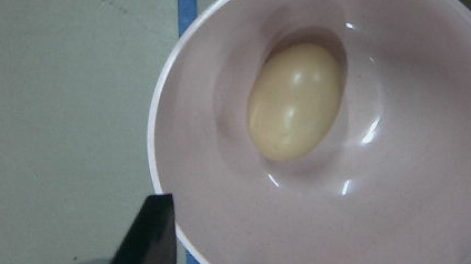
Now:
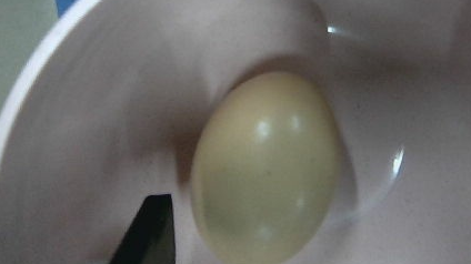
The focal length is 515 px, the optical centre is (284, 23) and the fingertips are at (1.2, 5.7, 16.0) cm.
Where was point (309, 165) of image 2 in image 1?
[321, 101]
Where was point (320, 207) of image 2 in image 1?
[323, 129]
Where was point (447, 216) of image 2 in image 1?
[402, 155]
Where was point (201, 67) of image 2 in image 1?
[266, 34]
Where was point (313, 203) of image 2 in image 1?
[320, 125]
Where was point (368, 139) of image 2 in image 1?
[362, 98]
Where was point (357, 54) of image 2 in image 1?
[362, 44]
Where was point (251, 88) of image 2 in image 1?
[295, 51]
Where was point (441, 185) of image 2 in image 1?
[403, 135]
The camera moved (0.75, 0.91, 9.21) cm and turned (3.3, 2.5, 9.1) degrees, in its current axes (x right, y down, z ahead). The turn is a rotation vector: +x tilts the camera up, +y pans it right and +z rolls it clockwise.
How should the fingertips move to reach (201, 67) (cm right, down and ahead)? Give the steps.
In image 1: (266, 34)
Lens distortion: small
Without the rotation = (266, 34) rotated by (-3.3, -2.5, -9.1) degrees = (248, 68)
Shift in x = 248 - 201 = 47 px
Pixels from centre = 248 - 284 = -36 px
Depth = (focal length * move right - pixels from centre * move ahead) / shift = (515 * 0.75 - (-36) * 9.21) / 47 = (386.25 - (-331.56)) / 47 = 717.81 / 47 = 15.3 cm
Right of the camera = (x - centre x) * depth / focal length = (201 - 284) * 15.3 / 515 = -2.5 cm
Down from the camera = (y - centre y) * depth / focal length = (67 - 23) * 15.3 / 515 = 1.3 cm
Offset = (right, down, depth) - fingertips = (-2.5, 1.3, 15.3) - (1.2, 5.7, 16.0) = (-3.7, -4.4, -0.7) cm
Between the fingers? no
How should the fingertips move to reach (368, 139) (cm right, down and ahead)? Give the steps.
In image 1: (362, 98)
Lens distortion: small
Without the rotation = (362, 98) rotated by (-3.3, -2.5, -9.1) degrees = (353, 116)
Shift in y = 116 - 139 = -23 px
Pixels from centre = 116 - 23 = 93 px
Depth = (focal length * move down - pixels from centre * move ahead) / shift = (515 * 0.91 - 93 * 9.21) / (-23) = (468.65 - 856.53) / (-23) = -387.88 / (-23) = 16.9 cm
Right of the camera = (x - centre x) * depth / focal length = (368 - 284) * 16.9 / 515 = 2.8 cm
Down from the camera = (y - centre y) * depth / focal length = (139 - 23) * 16.9 / 515 = 3.8 cm
Offset = (right, down, depth) - fingertips = (2.8, 3.8, 16.9) - (1.2, 5.7, 16.0) = (1.6, -1.9, 0.9) cm
Between the fingers? maybe
